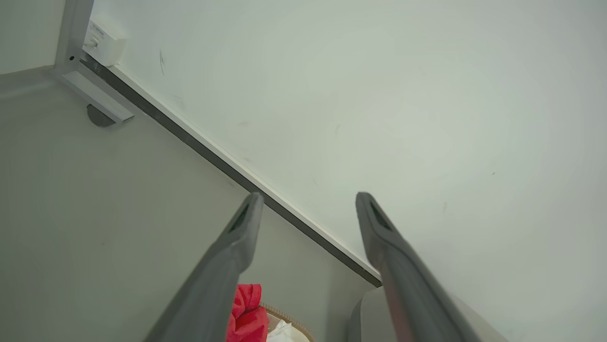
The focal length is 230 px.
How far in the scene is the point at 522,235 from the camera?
2.429 feet

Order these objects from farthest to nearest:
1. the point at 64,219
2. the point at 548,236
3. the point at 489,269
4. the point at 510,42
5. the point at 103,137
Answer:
the point at 489,269
the point at 548,236
the point at 103,137
the point at 510,42
the point at 64,219

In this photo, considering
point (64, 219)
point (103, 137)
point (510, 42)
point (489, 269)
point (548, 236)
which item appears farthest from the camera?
point (489, 269)

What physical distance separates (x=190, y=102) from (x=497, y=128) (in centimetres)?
83.9

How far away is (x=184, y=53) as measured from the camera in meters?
0.597

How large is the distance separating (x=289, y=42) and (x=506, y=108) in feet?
1.835

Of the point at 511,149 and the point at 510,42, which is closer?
the point at 510,42

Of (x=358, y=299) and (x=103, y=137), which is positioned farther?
(x=358, y=299)

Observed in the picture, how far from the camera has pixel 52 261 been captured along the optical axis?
1.242ft

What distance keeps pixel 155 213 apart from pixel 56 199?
7.08 inches

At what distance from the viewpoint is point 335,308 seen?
0.765 meters

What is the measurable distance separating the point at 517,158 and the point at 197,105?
913 millimetres

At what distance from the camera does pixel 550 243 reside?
0.741m

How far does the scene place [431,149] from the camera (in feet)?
2.098

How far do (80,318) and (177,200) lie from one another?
1.008 feet

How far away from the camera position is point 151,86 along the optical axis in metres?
0.655

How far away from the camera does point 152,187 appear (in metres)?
0.584

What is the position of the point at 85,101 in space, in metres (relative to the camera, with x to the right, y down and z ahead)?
(-0.571, -0.208, 0.581)

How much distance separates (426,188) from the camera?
2.316 feet

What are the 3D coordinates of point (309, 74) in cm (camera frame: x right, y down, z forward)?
(1.5, -27.1, 58.3)

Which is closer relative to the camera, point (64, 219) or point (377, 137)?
point (64, 219)

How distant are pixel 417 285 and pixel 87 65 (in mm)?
883

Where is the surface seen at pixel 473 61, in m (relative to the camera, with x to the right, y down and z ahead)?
(0.392, -0.277, 0.517)
